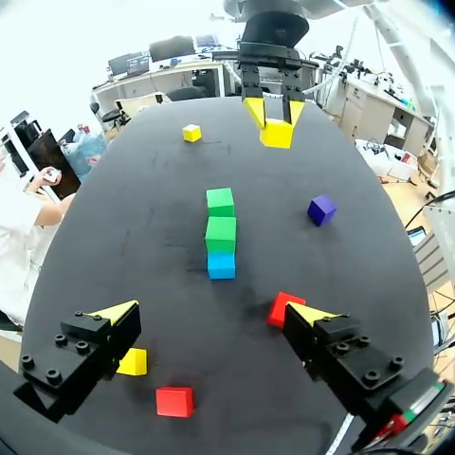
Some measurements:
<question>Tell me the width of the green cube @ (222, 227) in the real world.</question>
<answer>It's about 3.0 centimetres across.</answer>
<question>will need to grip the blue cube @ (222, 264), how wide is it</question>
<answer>It measures about 2.9 centimetres.</answer>
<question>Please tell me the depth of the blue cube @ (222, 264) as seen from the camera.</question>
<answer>Around 21.8 centimetres.</answer>
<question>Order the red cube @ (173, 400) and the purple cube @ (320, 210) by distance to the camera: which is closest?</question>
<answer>Should be the red cube.</answer>
